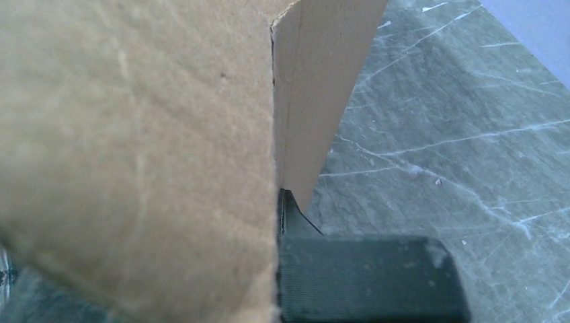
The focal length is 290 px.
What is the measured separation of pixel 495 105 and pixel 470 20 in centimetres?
16.5

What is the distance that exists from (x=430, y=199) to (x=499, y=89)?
0.686ft

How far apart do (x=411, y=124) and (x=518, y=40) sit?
0.24 m

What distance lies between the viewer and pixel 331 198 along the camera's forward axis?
365 mm

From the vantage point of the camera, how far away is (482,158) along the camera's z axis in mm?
381

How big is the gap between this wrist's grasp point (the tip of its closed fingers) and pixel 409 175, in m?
0.28

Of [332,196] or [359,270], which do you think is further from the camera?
[332,196]

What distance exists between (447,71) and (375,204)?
0.24 m

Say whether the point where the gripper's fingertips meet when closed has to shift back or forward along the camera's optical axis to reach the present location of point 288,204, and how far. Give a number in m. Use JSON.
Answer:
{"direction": "back", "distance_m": 0.031}

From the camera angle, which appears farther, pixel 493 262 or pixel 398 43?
pixel 398 43

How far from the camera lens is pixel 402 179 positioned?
372 millimetres

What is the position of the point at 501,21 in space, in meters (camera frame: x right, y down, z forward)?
(0.346, -0.226, 0.471)

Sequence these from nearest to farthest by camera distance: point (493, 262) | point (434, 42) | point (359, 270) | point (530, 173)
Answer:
point (359, 270), point (493, 262), point (530, 173), point (434, 42)

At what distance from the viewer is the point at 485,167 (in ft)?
1.24

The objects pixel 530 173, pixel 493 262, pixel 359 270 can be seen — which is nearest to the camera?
pixel 359 270

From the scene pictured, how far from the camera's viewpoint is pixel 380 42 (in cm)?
46.0

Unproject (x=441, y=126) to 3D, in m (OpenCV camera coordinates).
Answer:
(0.209, -0.046, 0.400)

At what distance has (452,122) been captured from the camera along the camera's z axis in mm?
403

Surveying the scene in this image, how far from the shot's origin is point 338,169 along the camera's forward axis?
0.38m

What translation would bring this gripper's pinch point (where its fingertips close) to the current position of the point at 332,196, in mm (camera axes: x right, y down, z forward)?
(58, 26, 216)

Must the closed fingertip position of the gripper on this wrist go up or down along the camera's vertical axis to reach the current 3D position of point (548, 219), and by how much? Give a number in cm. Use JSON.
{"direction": "down", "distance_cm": 5.3}

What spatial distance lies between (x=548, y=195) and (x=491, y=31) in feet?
0.89

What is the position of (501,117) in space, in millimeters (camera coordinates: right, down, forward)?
(295, -60, 404)

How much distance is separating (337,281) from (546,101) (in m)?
0.53

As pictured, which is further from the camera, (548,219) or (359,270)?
(548,219)

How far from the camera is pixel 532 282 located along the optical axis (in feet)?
1.06

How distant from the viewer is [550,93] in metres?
0.42
